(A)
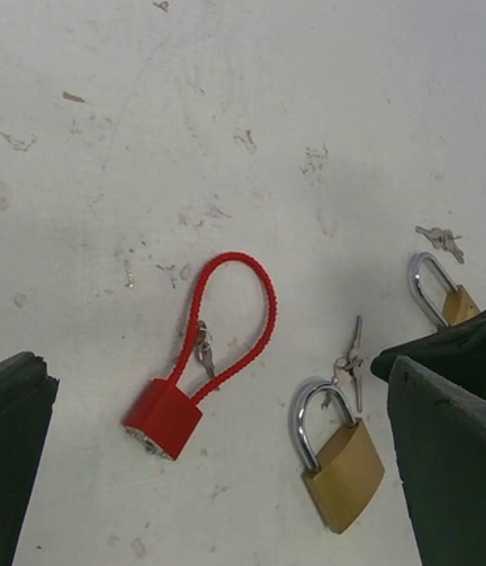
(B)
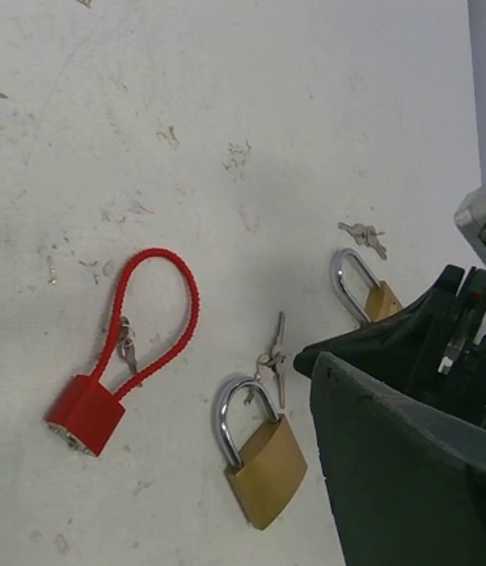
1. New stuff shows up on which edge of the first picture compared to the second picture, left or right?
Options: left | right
left
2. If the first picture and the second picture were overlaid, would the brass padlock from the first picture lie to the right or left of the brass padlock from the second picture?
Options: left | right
right
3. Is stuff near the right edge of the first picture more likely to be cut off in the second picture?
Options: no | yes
no
